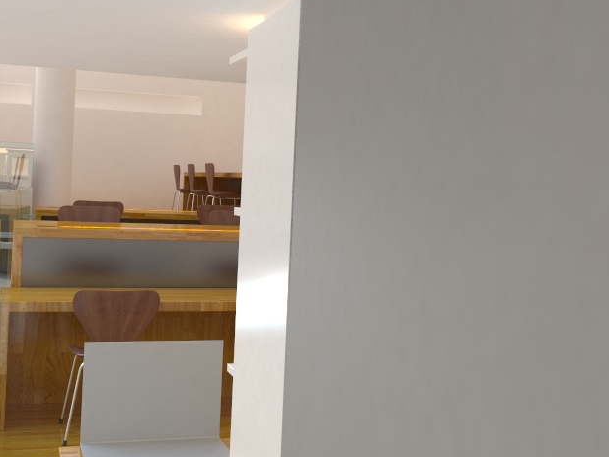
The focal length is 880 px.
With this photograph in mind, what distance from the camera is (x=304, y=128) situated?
1.40m

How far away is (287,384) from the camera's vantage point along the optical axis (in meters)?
1.45

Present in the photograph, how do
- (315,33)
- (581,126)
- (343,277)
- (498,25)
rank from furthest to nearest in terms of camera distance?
(315,33) → (343,277) → (498,25) → (581,126)

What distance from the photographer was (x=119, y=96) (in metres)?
11.6

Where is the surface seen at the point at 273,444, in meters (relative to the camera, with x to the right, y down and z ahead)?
(-0.05, 0.37, 1.53)

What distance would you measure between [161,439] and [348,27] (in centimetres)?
205

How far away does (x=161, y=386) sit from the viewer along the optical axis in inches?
115

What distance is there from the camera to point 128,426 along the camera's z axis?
2900mm

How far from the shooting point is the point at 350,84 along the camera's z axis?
1.21 meters

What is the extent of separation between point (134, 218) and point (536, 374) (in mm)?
6555

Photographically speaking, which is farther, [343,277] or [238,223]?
[238,223]

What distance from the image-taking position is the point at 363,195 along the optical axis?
1.16 m

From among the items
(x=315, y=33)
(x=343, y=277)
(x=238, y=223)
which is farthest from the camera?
(x=238, y=223)

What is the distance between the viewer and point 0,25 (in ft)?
6.60

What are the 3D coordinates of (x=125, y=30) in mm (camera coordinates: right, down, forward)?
(-414, -460, 2007)

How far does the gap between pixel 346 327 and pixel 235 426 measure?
2.17 ft

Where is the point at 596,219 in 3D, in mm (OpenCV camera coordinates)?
(232, -7, 698)

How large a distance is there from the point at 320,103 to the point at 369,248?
299mm

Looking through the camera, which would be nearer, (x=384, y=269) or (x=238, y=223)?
(x=384, y=269)

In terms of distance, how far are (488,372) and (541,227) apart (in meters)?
0.16

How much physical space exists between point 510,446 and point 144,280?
163 inches

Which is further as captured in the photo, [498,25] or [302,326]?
[302,326]

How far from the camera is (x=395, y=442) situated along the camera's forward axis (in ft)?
3.45
